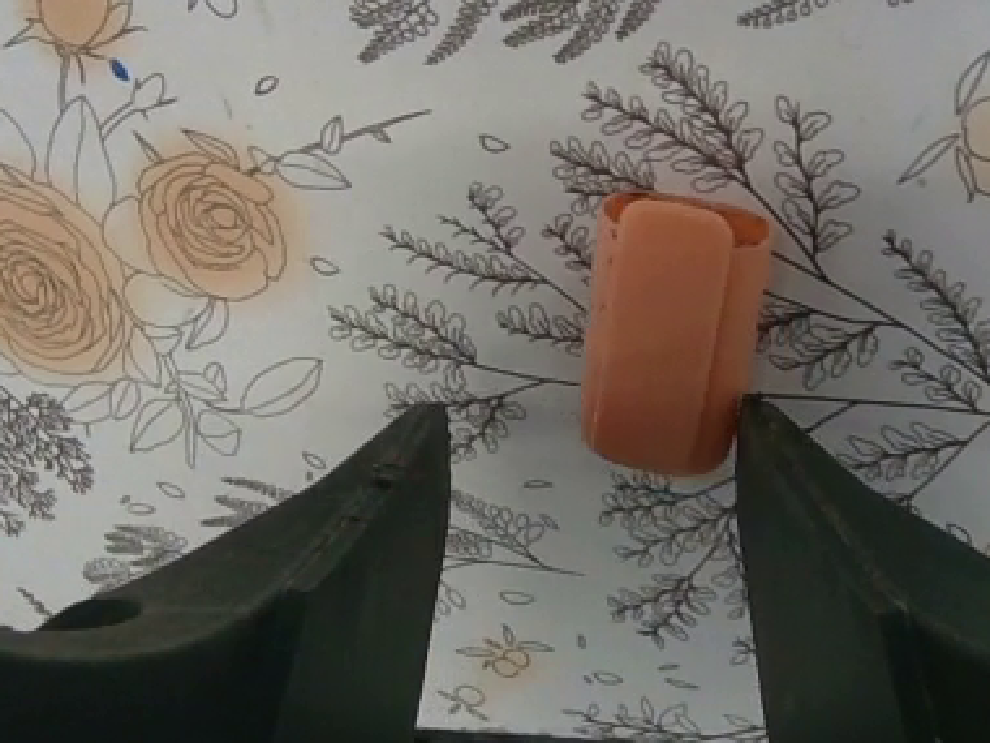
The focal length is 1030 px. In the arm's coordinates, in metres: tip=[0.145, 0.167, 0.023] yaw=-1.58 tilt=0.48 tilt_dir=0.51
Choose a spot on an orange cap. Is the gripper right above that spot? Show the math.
Orange cap: at (681, 272)
Going straight down, the gripper lands at: (593, 429)
Offset right in the image ≈ 0.012 m
Offset up in the image ≈ 0.027 m
Image right, in the arm's axes = (cos(yaw), sin(yaw)) = (cos(-1.58), sin(-1.58)) = (-0.009, -1.000)
Image up, in the arm's axes = (-sin(yaw), cos(yaw)) = (1.000, -0.009)
Move = offset right × image right + offset up × image up = 0.012 × (-0.009, -1.000) + 0.027 × (1.000, -0.009) = (0.027, -0.012) m
New position = tip + move = (0.145, 0.167) + (0.027, -0.012) = (0.172, 0.155) m
Distance to move = √(0.027² + (-0.012)²) = 0.030 m
Lined up (within 0.02 m)? 0.030 ≥ 0.02, so no
